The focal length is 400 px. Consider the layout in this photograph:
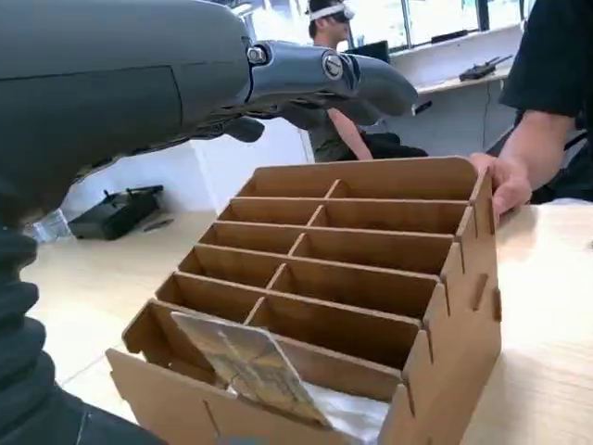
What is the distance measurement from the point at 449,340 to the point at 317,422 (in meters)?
0.075

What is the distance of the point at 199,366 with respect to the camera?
0.279 metres

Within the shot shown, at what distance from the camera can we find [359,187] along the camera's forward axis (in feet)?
0.899

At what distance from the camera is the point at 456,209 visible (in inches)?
8.36

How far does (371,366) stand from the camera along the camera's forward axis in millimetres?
167

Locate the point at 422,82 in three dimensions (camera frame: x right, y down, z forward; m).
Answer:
(0.822, -0.911, 2.555)

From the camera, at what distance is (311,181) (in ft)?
0.984

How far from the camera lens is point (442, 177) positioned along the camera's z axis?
0.772ft

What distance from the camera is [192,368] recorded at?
0.927 ft

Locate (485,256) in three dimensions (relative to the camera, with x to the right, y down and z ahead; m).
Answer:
(0.108, 0.019, 0.222)

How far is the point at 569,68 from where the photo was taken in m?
0.510

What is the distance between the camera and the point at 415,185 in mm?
248

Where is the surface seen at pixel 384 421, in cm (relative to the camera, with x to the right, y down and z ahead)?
(3.4, 7.5, 14.8)
